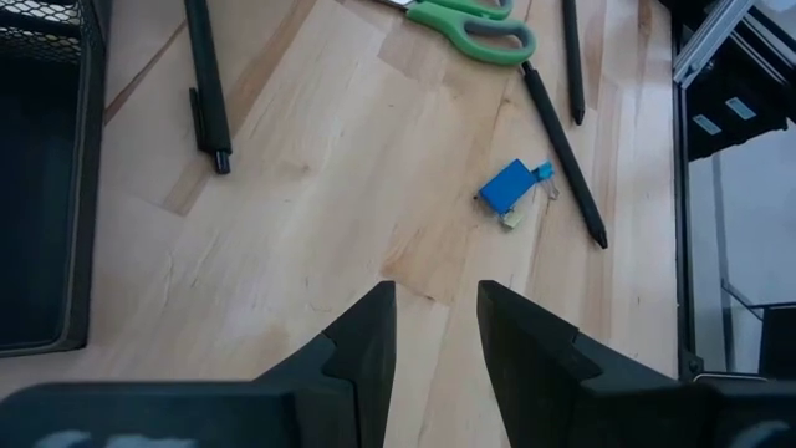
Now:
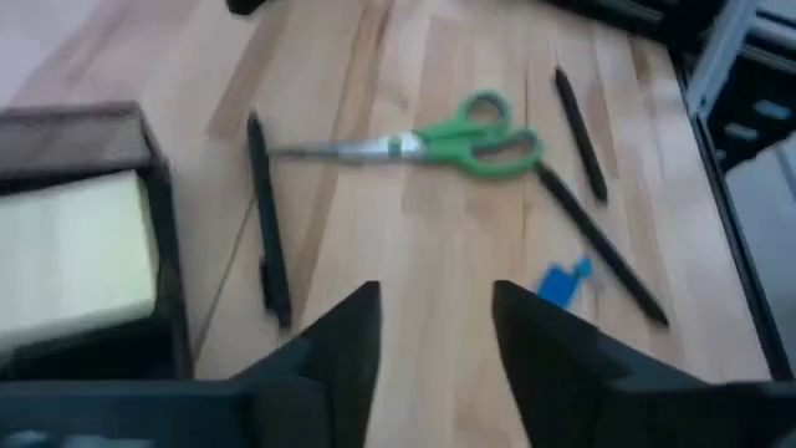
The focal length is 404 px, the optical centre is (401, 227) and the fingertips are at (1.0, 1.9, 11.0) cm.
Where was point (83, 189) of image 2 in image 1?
out of view
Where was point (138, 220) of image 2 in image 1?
out of view
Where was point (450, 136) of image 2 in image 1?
[445, 4]
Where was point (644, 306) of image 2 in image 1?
[589, 225]
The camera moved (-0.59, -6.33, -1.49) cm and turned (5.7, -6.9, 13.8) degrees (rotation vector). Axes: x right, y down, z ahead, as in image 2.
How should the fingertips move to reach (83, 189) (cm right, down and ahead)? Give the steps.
In image 1: out of view, so can't triangulate
Estimated depth ≈ 19.9 cm
Right of the camera ≈ -15.9 cm
Down from the camera ≈ -1.9 cm
From the fingertips = (right, down, depth) - fingertips = (-15.9, -1.9, 19.9) - (1.0, 1.9, 11.0) = (-16.9, -3.8, 8.9) cm
Between the fingers? no
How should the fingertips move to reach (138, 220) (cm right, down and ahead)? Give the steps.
In image 1: out of view, so can't triangulate
Estimated depth ≈ 19.6 cm
Right of the camera = (x - centre x) · depth / focal length = (138 - 401) · 19.6 / 404 = -12.8 cm
Down from the camera = (y - centre y) · depth / focal length = (220 - 227) · 19.6 / 404 = -0.3 cm
From the fingertips = (right, down, depth) - fingertips = (-12.8, -0.3, 19.6) - (1.0, 1.9, 11.0) = (-13.8, -2.2, 8.6) cm
Between the fingers? no
